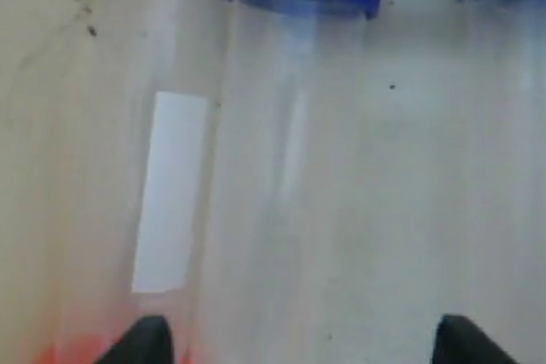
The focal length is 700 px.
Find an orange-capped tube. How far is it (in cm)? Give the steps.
Pixel: (161, 195)
Endpoints: (65, 181), (206, 195)
Apparent size = √((206 - 65)² + (195 - 181)²) = 142 px
Physical size ≈ 3.3 cm
Depth = focal length · physical size / apparent size = 700 · 3.3 / 142 = 16.3 cm
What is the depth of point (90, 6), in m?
0.162
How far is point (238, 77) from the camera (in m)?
0.164
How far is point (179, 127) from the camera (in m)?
0.161
